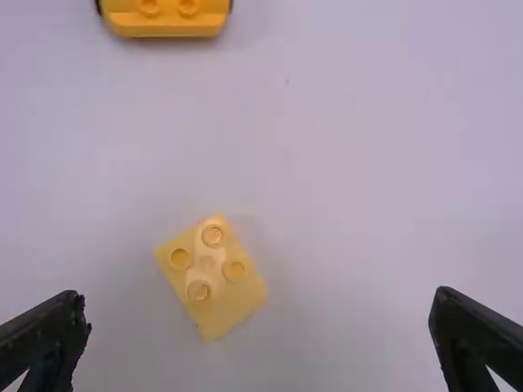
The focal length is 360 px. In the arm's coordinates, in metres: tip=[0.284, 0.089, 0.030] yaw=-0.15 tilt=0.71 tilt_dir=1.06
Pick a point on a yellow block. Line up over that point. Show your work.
Yellow block: pixel (211, 275)
Going straight down, the gripper lands at: (222, 291)
Error right in the picture ≈ -0.005 m
Error up in the picture ≈ 0.006 m
Picture right, in the arm's axes = (cos(yaw), sin(yaw)) = (cos(-0.15), sin(-0.15)) = (0.989, -0.149)
Picture up, in the arm's axes = (-sin(yaw), cos(yaw)) = (0.149, 0.989)
Move = error right · picture right + error up · picture up = -0.005 · (0.989, -0.149) + 0.006 · (0.149, 0.989) = (-0.004, 0.007) m
Goal = tip + move = (0.284, 0.089) + (-0.004, 0.007) = (0.280, 0.096) m
Distance to move = √((-0.004)² + 0.007²) = 0.008 m
Lined up before the move (within 0.02 m)? 0.008 < 0.02, so yes
